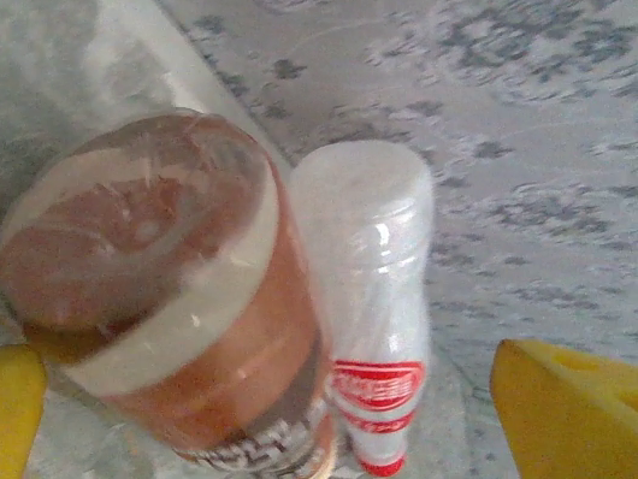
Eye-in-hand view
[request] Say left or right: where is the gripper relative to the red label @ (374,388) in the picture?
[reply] Left
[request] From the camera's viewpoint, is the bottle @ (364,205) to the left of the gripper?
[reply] No
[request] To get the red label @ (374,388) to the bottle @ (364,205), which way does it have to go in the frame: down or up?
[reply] Up
